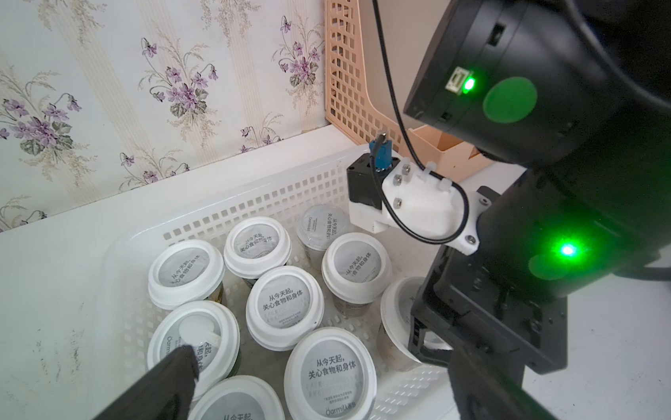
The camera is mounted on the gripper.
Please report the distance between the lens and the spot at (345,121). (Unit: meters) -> Around 0.571 meters.
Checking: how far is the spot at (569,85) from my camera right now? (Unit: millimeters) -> Around 99 millimeters.
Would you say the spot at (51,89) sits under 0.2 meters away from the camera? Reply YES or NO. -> NO.
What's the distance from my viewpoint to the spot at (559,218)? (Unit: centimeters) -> Around 12.4 centimeters.
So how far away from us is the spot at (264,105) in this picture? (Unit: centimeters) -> Around 54.7 centimeters.
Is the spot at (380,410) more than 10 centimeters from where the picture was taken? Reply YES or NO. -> YES.
